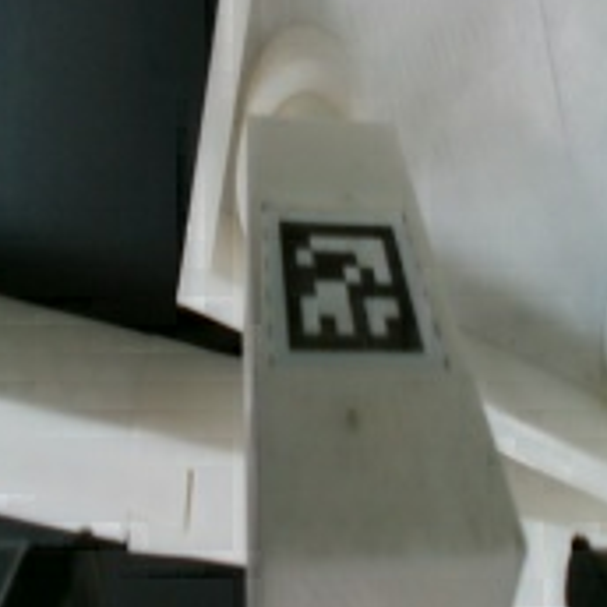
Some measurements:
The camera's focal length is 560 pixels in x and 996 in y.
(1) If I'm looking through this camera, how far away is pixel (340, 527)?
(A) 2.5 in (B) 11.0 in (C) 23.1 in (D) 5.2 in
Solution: A
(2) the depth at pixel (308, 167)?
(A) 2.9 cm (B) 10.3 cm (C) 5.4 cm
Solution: B
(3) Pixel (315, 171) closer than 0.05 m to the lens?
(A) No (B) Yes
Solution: A
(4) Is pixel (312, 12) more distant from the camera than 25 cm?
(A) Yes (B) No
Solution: B
